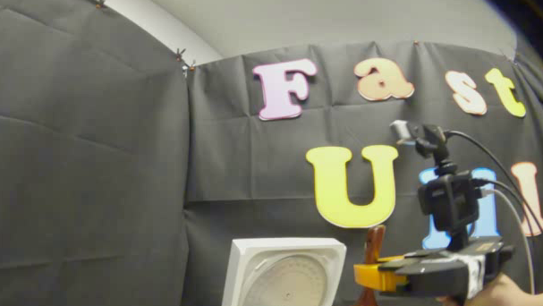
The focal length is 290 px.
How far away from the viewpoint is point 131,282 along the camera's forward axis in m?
0.80

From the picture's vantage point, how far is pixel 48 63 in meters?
0.65

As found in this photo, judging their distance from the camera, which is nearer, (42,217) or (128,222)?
(42,217)

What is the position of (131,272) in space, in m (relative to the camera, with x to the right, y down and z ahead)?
(-0.468, 0.467, 0.811)

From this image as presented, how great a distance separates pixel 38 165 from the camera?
0.57 m

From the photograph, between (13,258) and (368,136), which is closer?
(13,258)

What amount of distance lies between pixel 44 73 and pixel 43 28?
214 mm

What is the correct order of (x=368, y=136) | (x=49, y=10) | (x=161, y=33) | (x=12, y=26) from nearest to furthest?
1. (x=12, y=26)
2. (x=49, y=10)
3. (x=368, y=136)
4. (x=161, y=33)

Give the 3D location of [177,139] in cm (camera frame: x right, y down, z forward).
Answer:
(-42.9, -7.9, 127.9)

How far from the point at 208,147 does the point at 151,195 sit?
40.8cm

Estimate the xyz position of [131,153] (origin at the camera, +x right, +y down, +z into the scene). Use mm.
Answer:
(-507, -10, 963)

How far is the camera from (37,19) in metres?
0.62

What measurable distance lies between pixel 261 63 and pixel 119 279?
1314 mm

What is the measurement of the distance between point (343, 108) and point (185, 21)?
2.56m

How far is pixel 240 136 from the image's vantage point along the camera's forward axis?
129.5 centimetres

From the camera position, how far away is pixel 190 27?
120.52 inches

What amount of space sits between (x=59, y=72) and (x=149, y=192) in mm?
612

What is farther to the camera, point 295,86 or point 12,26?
point 295,86

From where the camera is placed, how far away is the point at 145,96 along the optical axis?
1.12 metres

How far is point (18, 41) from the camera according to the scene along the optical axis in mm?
544

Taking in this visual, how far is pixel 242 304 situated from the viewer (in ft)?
1.48

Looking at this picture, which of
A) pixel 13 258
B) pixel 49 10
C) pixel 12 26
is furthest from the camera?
pixel 49 10

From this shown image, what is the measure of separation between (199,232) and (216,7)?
2.72 m
